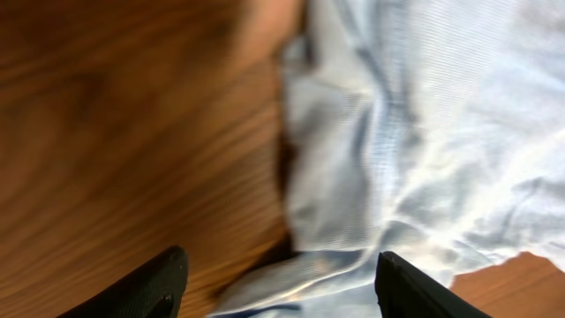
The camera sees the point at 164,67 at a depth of 10.7 cm.
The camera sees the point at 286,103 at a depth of 12.5 cm.
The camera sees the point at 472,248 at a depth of 21.6 cm.
